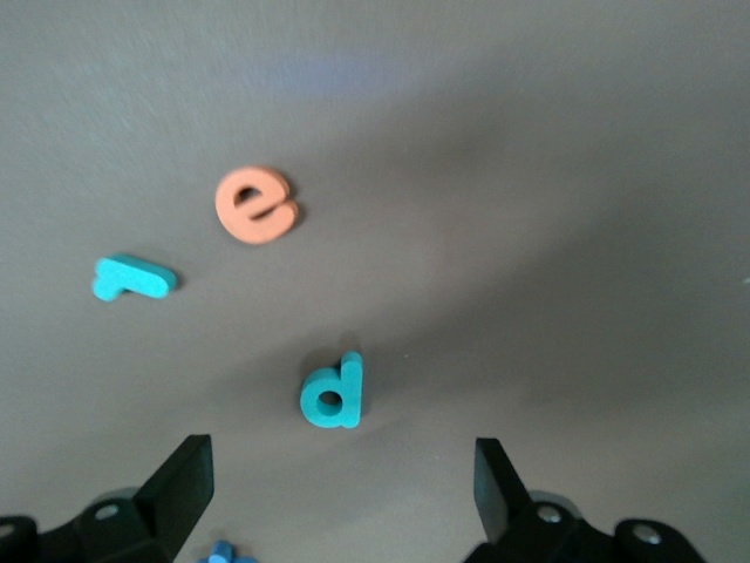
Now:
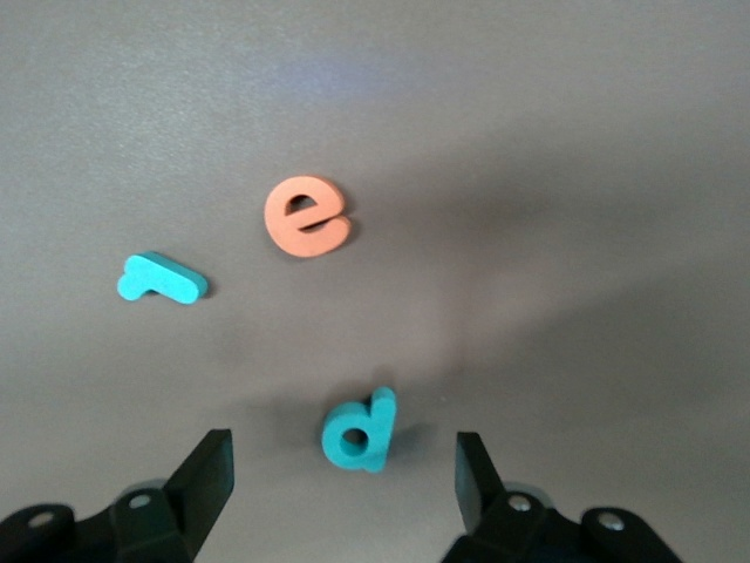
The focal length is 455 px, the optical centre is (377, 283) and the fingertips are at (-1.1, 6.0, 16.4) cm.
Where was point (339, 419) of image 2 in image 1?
[313, 384]
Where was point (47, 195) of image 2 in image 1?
[15, 213]
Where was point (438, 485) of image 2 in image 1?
[413, 432]
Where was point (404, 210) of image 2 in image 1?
[345, 188]
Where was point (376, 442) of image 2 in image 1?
[349, 401]
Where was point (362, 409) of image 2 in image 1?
[333, 373]
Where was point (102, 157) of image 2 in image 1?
[58, 172]
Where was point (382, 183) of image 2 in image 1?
[321, 166]
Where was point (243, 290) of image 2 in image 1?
[209, 279]
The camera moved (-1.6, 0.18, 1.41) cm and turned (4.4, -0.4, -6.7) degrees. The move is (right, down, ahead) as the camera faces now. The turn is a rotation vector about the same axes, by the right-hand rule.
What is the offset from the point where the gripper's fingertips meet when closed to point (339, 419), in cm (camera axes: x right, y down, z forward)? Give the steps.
Match in image 1: (313, 384)
Lens distortion: small
Corrected for the turn = (313, 384) rotated by (-4.4, 0.4, 6.7) degrees = (301, 413)
Shift in x = 301 - 339 = -38 px
Pixels from centre = 301 - 377 = -76 px
Depth = (focal length × move right - pixels from centre × move ahead) / shift = (455 × (-1.6) - (-76) × 1.41) / (-38) = (-728 - (-107.16)) / (-38) = -620.84 / (-38) = 16.3 cm
Right of the camera = (x - centre x) × depth / focal length = (339 - 377) × 16.3 / 455 = -1.4 cm
Down from the camera = (y - centre y) × depth / focal length = (419 - 283) × 16.3 / 455 = 4.9 cm
Offset = (right, down, depth) - fingertips = (-1.4, 4.9, 16.3) - (-1.1, 6.0, 16.4) = (-0.3, -1.1, -0.1) cm
Between the fingers? maybe
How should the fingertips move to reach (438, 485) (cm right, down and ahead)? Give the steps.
Match in image 1: (413, 432)
Lens distortion: small
Corrected for the turn = (413, 432) rotated by (-4.4, 0.4, 6.7) degrees = (397, 475)
Shift in x = 397 - 438 = -41 px
Pixels from centre = 397 - 377 = 20 px
Depth = (focal length × move right - pixels from centre × move ahead) / shift = (455 × (-1.6) - 20 × 1.41) / (-41) = (-728 - 28.2) / (-41) = -756.2 / (-41) = 18.4 cm
Right of the camera = (x - centre x) × depth / focal length = (438 - 377) × 18.4 / 455 = 2.5 cm
Down from the camera = (y - centre y) × depth / focal length = (485 - 283) × 18.4 / 455 = 8.2 cm
Offset = (right, down, depth) - fingertips = (2.5, 8.2, 18.4) - (-1.1, 6.0, 16.4) = (3.6, 2.2, 2.0) cm
Between the fingers? no
